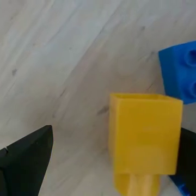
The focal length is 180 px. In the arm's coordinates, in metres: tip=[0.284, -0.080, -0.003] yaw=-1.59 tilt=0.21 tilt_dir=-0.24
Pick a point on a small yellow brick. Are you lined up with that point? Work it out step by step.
Small yellow brick: at (145, 138)
Spot straight below the gripper: (108, 130)
Offset right in the picture ~ 0.015 m
Offset up in the picture ~ 0.004 m
Picture right, in the arm's axes = (cos(yaw), sin(yaw)) = (cos(-1.59), sin(-1.59)) = (-0.019, -1.000)
Picture up, in the arm's axes = (-sin(yaw), cos(yaw)) = (1.000, -0.019)
Move = offset right * picture right + offset up * picture up = 0.015 * (-0.019, -1.000) + 0.004 * (1.000, -0.019) = (0.004, -0.015) m
Target = tip + move = (0.284, -0.080) + (0.004, -0.015) = (0.288, -0.095) m
Length of the move = sqrt(0.004**2 + (-0.015)**2) = 0.016 m
Lined up (within 0.02 m)? 0.016 < 0.02, so yes
